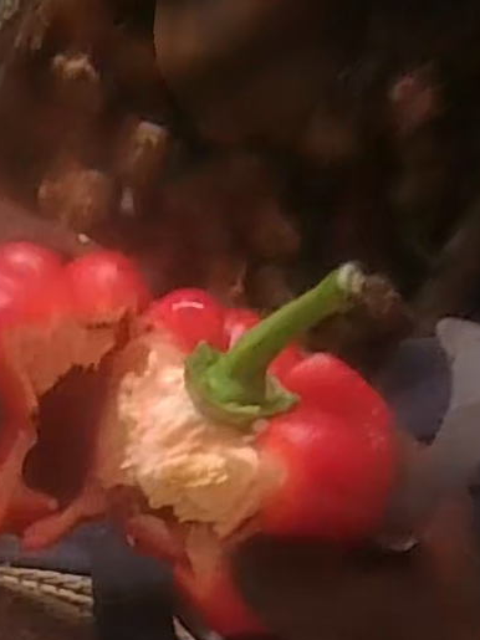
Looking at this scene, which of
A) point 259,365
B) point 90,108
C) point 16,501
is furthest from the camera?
point 90,108

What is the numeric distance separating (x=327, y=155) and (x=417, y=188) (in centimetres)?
7.2

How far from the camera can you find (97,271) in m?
0.260

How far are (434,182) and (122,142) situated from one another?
0.227 meters

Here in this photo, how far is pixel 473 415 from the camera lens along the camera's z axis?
236 mm

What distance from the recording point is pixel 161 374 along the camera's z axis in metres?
0.256

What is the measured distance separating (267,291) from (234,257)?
0.040 meters

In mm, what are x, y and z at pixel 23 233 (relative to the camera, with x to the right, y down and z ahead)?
(-70, -28, 281)

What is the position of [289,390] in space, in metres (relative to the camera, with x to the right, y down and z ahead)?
(0.014, 0.021, 0.254)

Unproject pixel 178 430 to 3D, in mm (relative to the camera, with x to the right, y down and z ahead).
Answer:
(-17, 31, 239)

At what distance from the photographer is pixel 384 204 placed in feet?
2.166

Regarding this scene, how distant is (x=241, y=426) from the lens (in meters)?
0.238

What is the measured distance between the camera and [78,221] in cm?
59.0

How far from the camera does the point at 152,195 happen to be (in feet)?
2.019

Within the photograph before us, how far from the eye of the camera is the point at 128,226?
0.613 m

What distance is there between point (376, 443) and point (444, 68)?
42.8 centimetres

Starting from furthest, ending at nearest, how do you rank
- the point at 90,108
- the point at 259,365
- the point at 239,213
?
the point at 239,213, the point at 90,108, the point at 259,365

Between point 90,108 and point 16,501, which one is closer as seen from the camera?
point 16,501

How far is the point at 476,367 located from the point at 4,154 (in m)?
0.426

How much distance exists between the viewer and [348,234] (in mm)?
665

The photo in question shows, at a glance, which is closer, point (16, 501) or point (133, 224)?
point (16, 501)

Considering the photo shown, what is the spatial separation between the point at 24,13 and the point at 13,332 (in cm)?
39.8

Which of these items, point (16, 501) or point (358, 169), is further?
point (358, 169)
